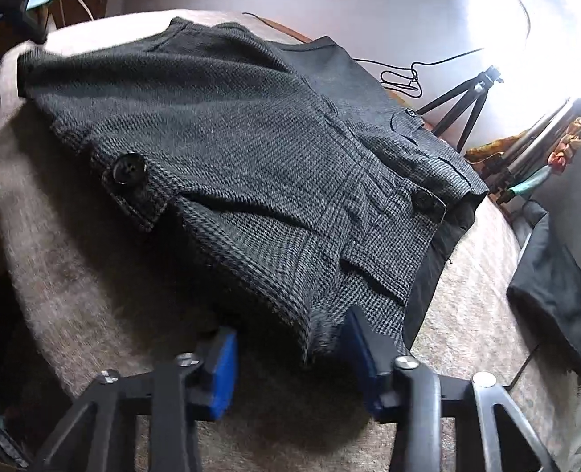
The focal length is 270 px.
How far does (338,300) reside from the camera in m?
0.149

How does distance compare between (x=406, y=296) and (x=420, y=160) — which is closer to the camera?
(x=406, y=296)

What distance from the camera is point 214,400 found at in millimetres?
65

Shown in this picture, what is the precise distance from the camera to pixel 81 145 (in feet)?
0.361

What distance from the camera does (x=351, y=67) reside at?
37.1cm

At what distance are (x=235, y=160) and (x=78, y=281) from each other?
117 millimetres

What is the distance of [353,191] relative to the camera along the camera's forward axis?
19.8 centimetres

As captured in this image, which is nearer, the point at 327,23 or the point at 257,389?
the point at 257,389

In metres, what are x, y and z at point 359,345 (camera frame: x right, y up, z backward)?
(0.025, -0.040, -0.091)

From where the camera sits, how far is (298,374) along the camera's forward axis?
0.446ft

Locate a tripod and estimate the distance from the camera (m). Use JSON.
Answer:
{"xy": [484, 79], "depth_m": 0.336}

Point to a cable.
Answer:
(398, 75)

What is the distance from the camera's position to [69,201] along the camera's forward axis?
0.132 m

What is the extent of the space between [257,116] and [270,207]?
0.298 feet

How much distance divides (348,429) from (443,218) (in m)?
0.195

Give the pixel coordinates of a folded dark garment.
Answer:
[554, 285]

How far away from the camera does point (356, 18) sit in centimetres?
44.7

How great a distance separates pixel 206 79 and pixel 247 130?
7.2cm

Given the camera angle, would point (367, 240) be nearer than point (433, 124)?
Yes

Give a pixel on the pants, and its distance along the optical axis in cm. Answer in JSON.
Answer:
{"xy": [255, 151], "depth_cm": 17.3}

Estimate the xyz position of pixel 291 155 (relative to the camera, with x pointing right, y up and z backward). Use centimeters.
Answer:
(0.0, 5.7, -18.8)
